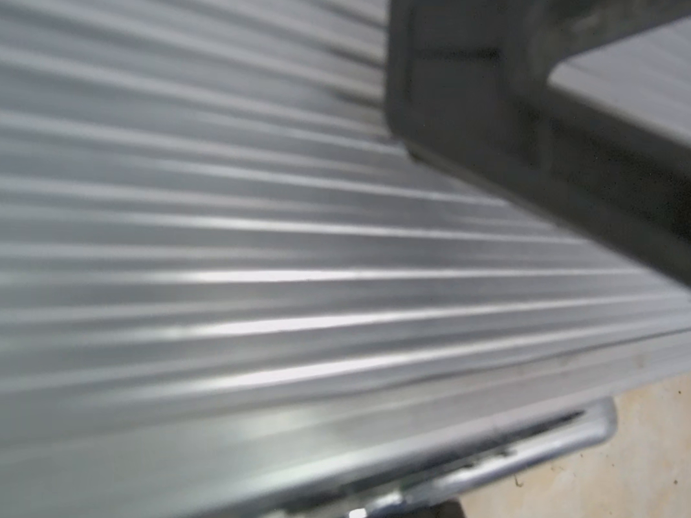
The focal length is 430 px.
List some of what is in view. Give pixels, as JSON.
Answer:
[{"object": "handle", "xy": [523, 456]}]

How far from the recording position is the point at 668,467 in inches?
7.06

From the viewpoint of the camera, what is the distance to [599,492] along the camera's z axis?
158mm

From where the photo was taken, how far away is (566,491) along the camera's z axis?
14.9 cm

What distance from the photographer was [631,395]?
6.66 inches
